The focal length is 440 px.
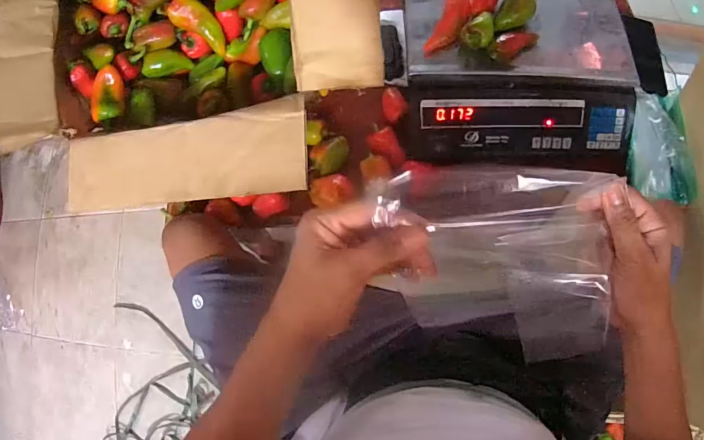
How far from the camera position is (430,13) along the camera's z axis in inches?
22.46

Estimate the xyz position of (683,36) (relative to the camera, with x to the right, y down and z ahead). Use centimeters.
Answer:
(104.0, -57.4, 99.3)

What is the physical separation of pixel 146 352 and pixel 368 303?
91.5 cm

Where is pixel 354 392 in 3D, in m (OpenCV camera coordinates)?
(0.001, 0.193, 0.463)

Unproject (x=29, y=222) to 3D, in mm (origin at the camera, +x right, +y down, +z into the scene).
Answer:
(-1186, 17, 1288)

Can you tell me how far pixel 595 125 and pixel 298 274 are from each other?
502 millimetres

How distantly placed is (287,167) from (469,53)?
317mm

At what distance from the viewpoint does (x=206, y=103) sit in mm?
467

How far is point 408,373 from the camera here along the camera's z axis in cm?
44.8

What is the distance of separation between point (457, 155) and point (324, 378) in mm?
351

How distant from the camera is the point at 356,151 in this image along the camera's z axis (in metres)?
0.623

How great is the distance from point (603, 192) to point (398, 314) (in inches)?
9.36

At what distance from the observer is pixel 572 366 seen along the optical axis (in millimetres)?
420

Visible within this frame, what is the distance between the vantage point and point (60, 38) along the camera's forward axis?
0.451 meters

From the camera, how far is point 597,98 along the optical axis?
542mm

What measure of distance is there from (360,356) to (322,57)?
0.309 meters

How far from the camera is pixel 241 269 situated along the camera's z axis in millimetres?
549

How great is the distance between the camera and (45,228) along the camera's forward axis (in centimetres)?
126.8
